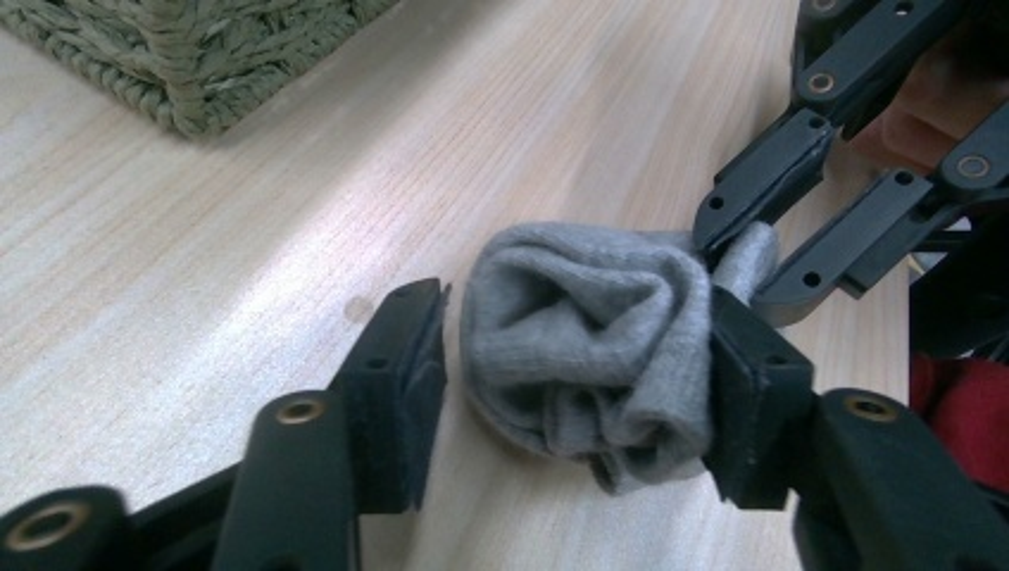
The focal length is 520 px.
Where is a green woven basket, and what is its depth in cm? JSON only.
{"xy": [193, 58], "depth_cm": 9.9}
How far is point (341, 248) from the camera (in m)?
0.118
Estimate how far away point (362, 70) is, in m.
0.143
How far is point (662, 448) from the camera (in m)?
0.079
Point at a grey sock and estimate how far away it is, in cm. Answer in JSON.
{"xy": [586, 312], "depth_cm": 8.9}
